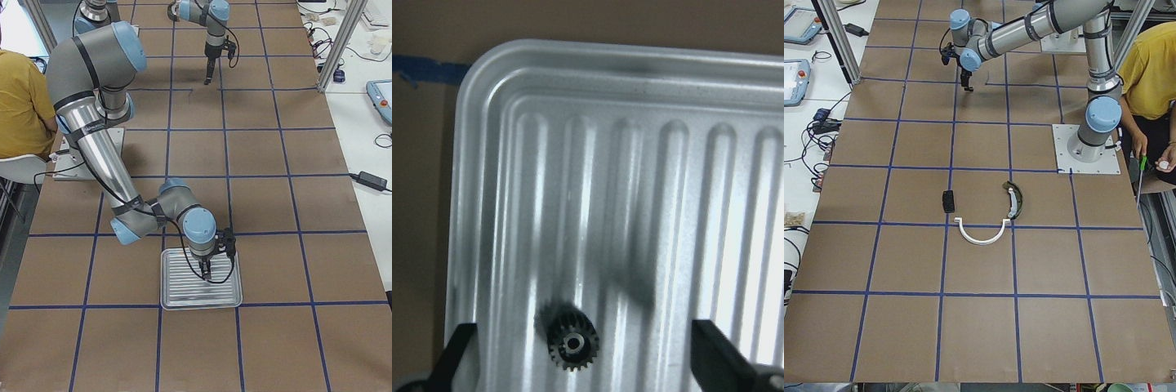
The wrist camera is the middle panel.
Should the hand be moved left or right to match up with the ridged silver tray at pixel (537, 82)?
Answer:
Pretty sure it's left.
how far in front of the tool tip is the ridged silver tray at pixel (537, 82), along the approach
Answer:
Still 1.1 centimeters.
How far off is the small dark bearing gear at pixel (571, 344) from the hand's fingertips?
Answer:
About 0.7 centimeters.
